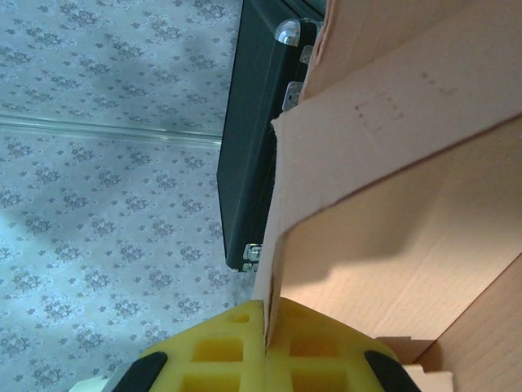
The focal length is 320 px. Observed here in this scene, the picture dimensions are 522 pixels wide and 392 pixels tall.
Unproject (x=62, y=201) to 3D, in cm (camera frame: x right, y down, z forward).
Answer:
(-44.3, 1.1, 70.1)

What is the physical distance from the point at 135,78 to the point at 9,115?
32.5 cm

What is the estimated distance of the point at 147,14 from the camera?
1.609 ft

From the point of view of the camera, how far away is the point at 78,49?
21.75 inches

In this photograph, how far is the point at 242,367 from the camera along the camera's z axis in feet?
0.195

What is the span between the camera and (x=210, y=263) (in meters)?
0.745

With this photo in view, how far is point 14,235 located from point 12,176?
0.131 m

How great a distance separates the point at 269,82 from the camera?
0.839 ft

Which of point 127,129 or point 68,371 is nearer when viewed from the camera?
point 68,371

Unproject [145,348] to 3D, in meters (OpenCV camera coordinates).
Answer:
(-0.241, 0.316, 0.654)

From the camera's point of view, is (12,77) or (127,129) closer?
(12,77)

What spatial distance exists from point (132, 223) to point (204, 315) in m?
0.262

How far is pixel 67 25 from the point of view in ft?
1.657

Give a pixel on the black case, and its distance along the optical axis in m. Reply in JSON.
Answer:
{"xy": [253, 147], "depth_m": 0.295}

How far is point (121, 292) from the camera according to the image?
2.214 feet

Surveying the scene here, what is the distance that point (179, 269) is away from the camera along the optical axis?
2.370ft

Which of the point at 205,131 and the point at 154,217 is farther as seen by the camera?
the point at 205,131

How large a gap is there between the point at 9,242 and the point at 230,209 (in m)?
0.550
